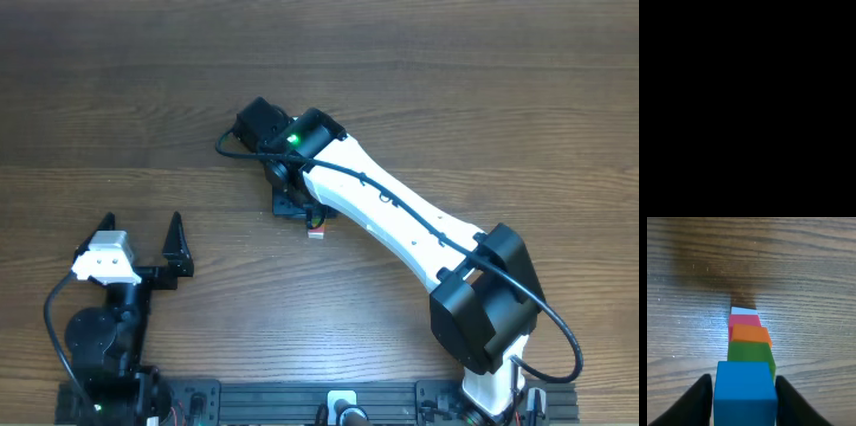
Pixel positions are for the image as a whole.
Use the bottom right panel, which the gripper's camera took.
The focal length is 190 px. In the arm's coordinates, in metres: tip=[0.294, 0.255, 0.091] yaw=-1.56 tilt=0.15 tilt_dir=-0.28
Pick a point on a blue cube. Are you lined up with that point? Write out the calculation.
Blue cube: at (744, 402)
Going straight down, the gripper lands at: (742, 385)
Offset right in the image ≈ 0.000 m
Offset up in the image ≈ 0.010 m, after correcting for the viewing angle (in raw pixels, the point is below the landing spot)
Image right, in the arm's axes = (cos(yaw), sin(yaw)) = (cos(-1.56), sin(-1.56)) = (0.011, -1.000)
Image up, in the arm's axes = (-sin(yaw), cos(yaw)) = (1.000, 0.011)
Move = offset right × image right + offset up × image up = 0.000 × (0.011, -1.000) + 0.010 × (1.000, 0.011) = (0.010, 0.000) m
New position = tip + move = (0.294, 0.255) + (0.010, 0.000) = (0.304, 0.255) m
Length of the move = √(0.010² + 0.000²) = 0.010 m
Lined up (within 0.02 m)? 0.010 < 0.02, so yes
